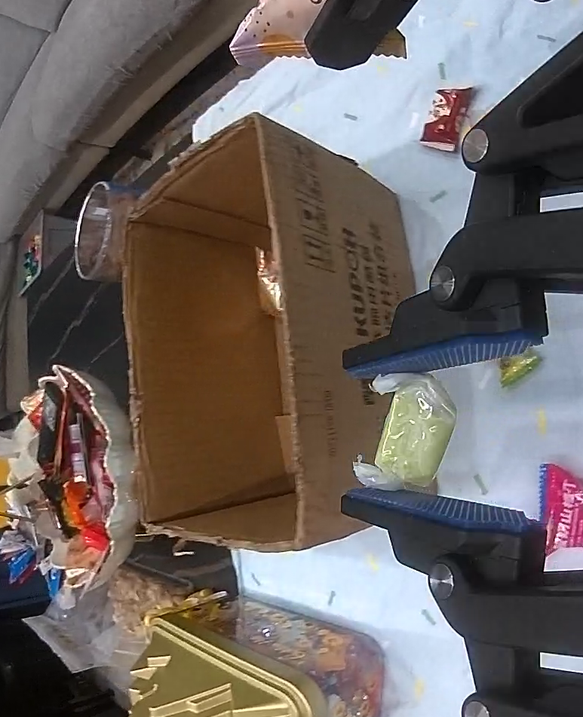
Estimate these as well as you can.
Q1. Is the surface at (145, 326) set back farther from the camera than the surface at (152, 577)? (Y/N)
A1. N.

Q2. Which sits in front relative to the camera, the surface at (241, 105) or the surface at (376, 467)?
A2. The surface at (376, 467).

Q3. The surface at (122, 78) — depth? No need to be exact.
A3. 92 centimetres.

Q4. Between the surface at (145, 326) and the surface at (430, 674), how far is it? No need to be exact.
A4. 34 centimetres.

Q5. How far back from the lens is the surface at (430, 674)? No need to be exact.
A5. 29 centimetres.

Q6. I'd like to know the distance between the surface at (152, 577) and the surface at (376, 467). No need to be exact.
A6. 54 centimetres.

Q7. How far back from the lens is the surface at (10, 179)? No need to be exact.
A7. 125 centimetres.

